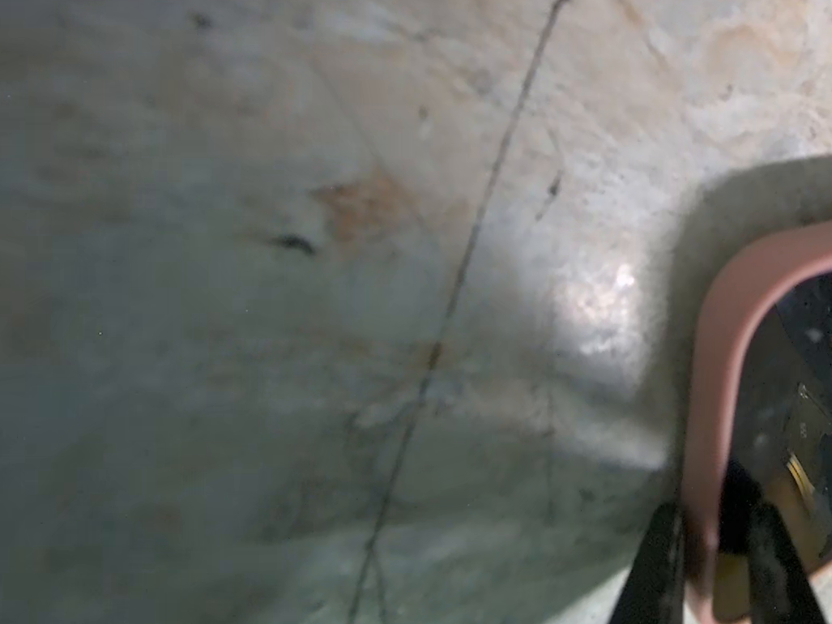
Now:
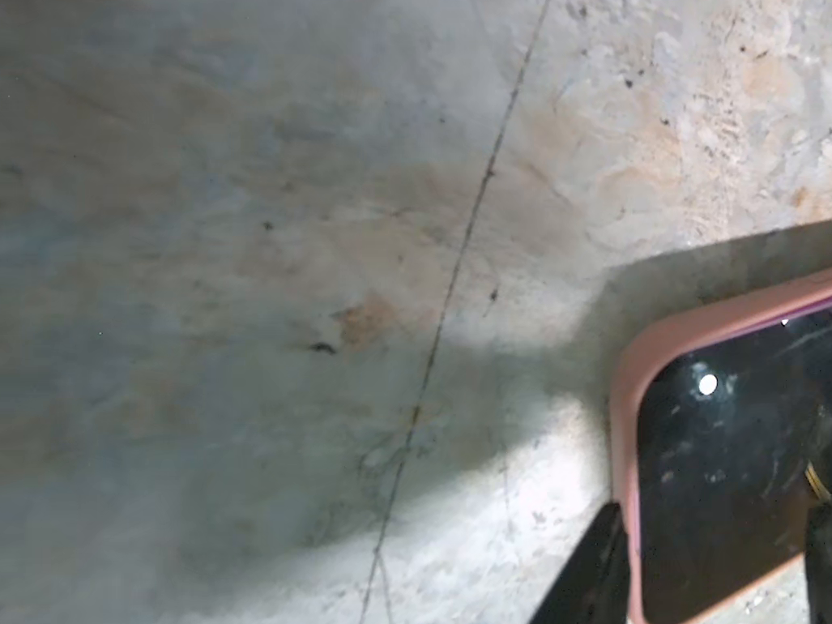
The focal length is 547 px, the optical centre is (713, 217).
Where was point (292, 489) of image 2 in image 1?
[242, 461]
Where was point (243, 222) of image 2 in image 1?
[154, 7]
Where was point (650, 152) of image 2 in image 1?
[772, 8]
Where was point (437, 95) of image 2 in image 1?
out of view
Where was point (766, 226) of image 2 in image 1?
out of view
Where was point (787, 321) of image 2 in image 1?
out of view
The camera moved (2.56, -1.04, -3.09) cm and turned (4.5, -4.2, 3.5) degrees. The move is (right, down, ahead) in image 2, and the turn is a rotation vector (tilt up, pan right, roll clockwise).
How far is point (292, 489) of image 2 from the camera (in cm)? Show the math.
Match in image 1: (242, 461)
Lens distortion: small, but non-square pixels can throw off triangulation
Depth by eye ≈ 9.0 cm
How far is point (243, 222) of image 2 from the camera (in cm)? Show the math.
Match in image 1: (154, 7)
Lens distortion: small, but non-square pixels can throw off triangulation
Depth by eye ≈ 8.0 cm
